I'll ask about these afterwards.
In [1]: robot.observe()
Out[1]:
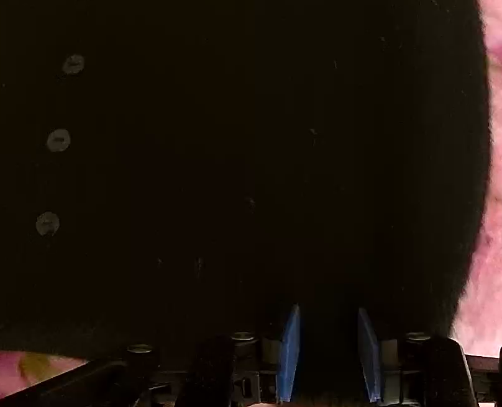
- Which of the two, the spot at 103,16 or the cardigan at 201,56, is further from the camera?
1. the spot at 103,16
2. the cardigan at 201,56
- 1
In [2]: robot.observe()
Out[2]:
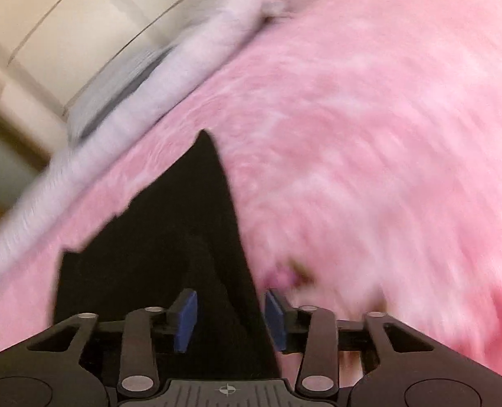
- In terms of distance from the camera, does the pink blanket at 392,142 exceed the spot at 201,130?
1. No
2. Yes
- 1
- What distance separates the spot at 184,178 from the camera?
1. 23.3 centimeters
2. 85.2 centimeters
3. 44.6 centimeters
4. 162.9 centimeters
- 3
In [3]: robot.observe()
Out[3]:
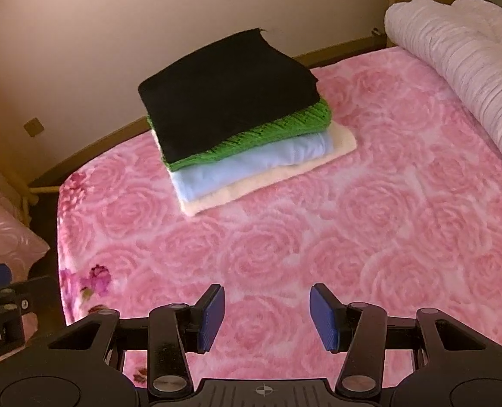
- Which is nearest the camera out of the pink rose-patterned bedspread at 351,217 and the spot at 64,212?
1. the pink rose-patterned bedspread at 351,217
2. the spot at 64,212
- 1
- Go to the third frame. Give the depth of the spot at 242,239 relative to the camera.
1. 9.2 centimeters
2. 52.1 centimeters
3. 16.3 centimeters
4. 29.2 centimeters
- 2
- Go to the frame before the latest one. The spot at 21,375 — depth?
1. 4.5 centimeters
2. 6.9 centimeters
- 1
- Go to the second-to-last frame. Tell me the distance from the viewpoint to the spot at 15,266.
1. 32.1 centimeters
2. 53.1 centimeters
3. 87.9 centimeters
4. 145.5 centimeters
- 3
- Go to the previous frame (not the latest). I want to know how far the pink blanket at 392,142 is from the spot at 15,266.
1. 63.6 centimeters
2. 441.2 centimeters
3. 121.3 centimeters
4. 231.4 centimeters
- 3
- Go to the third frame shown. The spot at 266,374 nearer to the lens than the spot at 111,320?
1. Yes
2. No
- 2
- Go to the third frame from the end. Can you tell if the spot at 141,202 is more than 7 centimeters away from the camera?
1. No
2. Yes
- 2
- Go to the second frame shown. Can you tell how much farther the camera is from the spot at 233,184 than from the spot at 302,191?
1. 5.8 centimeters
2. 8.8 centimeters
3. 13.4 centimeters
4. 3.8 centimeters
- 2
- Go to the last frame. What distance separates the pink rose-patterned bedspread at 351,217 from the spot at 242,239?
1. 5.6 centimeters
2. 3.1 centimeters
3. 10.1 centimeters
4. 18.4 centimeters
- 4
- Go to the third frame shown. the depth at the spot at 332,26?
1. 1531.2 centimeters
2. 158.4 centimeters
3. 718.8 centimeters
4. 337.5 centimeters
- 2
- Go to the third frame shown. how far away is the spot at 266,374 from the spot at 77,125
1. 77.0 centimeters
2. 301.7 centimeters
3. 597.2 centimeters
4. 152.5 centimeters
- 4
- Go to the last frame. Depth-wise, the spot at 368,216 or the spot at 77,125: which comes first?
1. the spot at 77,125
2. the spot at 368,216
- 2
